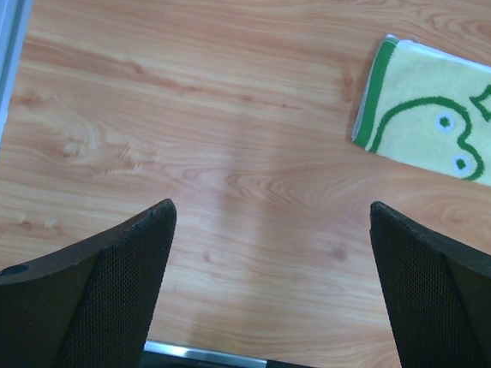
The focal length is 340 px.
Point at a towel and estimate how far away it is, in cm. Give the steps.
Pixel: (439, 111)
Endpoints: (445, 173), (477, 64)
Apparent span = √((477 - 445)² + (173 - 64)²) = 114 px
Real span ≈ 12.0 cm
Depth = focal length × real span / apparent span = 340 × 12.0 / 114 = 35.8 cm
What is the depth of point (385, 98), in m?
0.335
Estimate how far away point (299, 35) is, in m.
0.338
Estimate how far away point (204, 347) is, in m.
0.324
